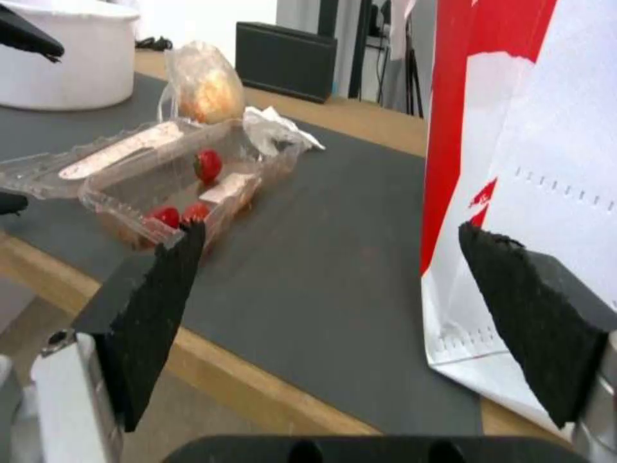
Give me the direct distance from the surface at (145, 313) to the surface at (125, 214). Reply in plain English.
A string stretched from the surface at (145, 313) to the surface at (125, 214) would measure 14.9 cm.

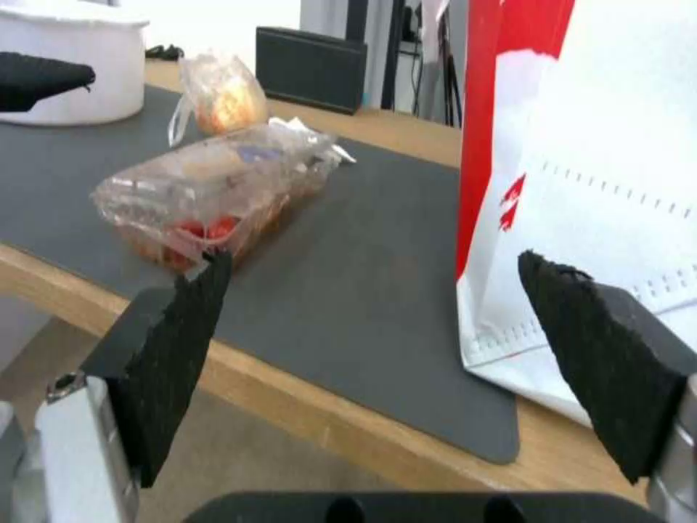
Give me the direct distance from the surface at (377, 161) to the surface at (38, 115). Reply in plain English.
A string stretched from the surface at (377, 161) to the surface at (38, 115) would measure 39.5 cm.

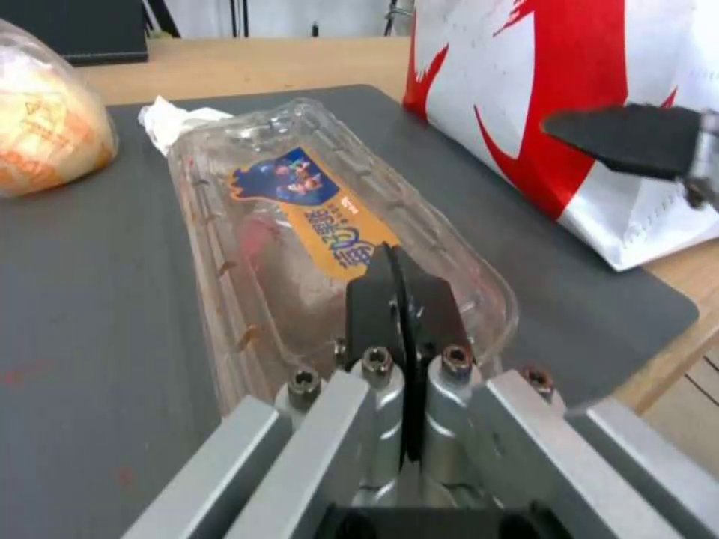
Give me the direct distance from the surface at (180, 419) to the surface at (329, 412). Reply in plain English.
A string stretched from the surface at (180, 419) to the surface at (329, 412) would measure 9.8 cm.

